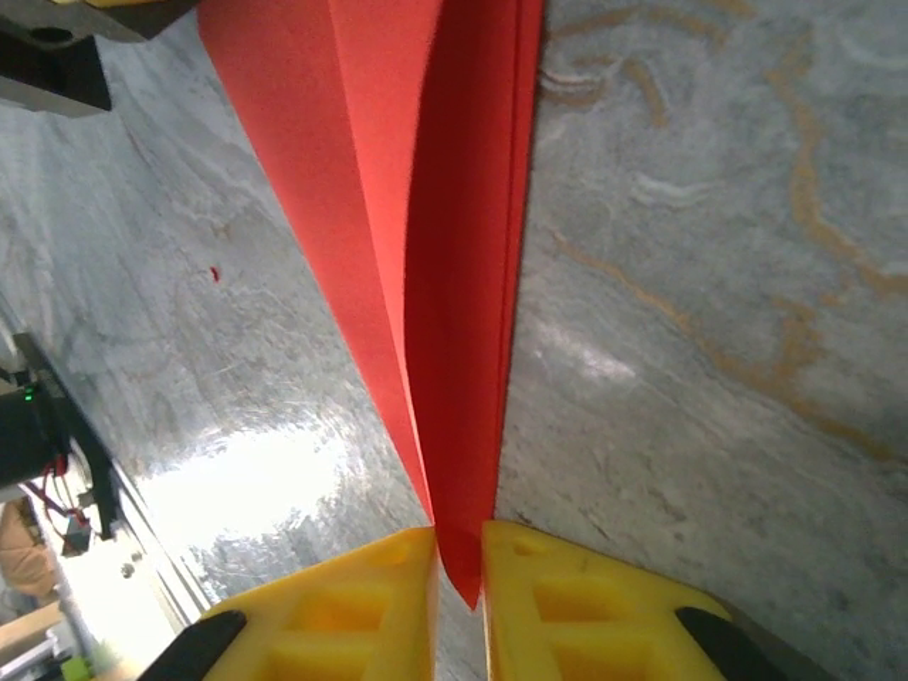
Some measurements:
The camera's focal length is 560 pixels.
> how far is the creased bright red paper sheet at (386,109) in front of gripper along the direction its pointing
0.016 m
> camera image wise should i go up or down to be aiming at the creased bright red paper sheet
Up
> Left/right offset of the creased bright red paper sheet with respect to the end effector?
0.011 m left
